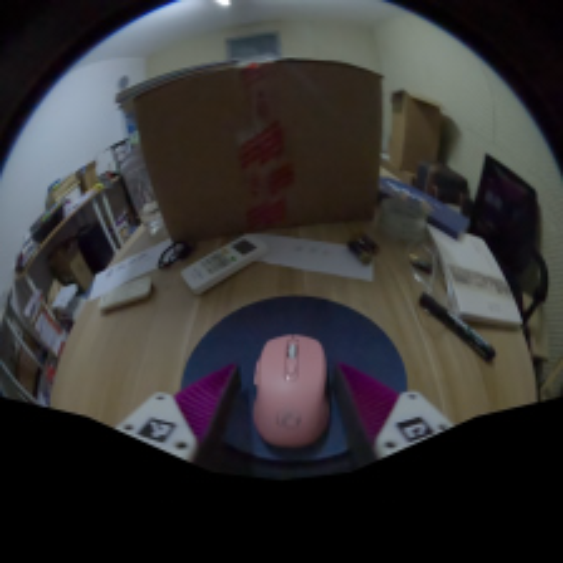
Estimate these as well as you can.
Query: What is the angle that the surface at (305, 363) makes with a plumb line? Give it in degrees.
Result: 73°
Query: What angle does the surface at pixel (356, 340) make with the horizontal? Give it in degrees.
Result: 1°
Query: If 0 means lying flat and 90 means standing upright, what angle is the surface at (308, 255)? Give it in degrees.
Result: 1°
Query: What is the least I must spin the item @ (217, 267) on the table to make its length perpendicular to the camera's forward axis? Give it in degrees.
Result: 41°
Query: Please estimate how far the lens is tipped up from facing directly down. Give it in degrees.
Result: 46°
